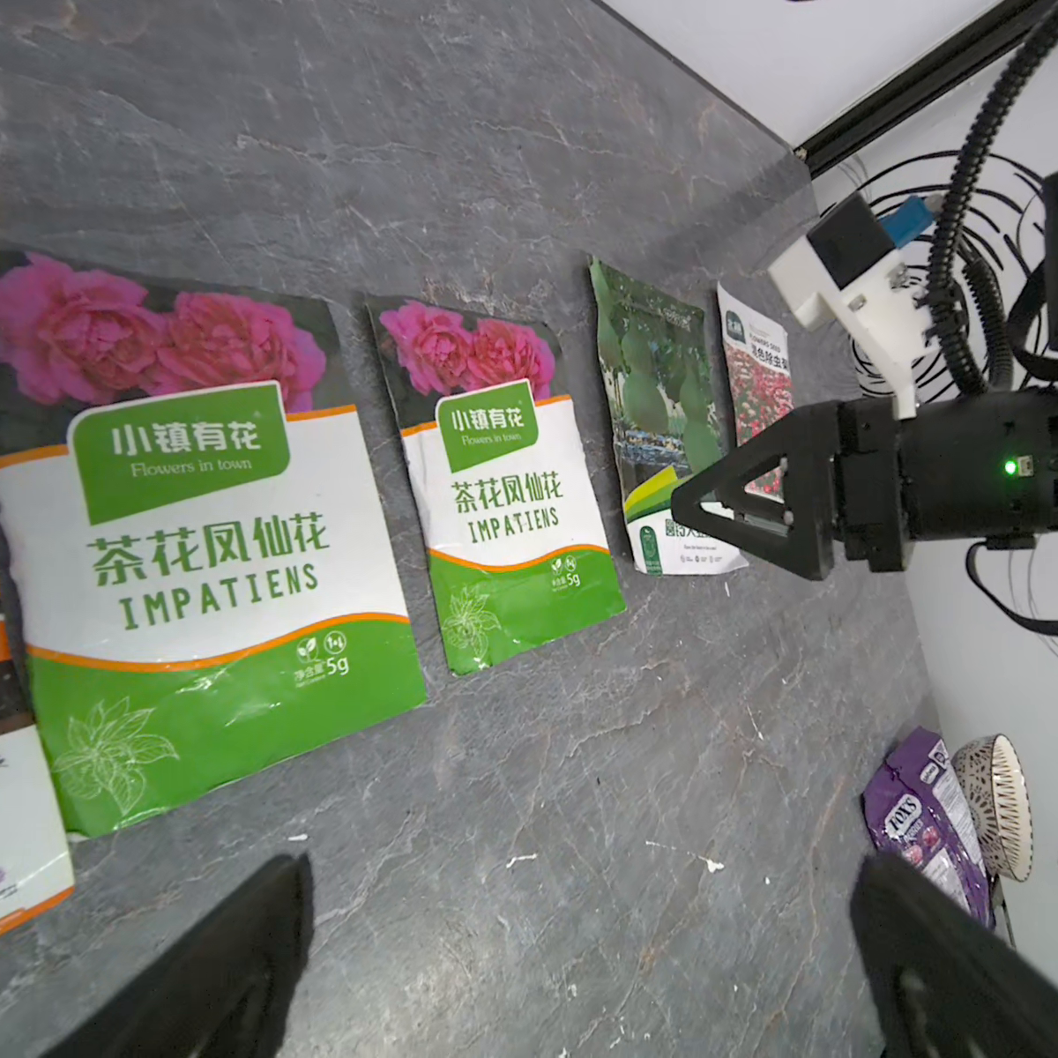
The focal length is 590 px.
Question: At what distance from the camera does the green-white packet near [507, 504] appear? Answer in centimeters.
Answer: 26.5 cm

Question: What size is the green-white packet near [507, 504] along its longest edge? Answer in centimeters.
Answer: 14.4 cm

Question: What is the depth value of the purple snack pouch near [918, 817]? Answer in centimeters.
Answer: 47.1 cm

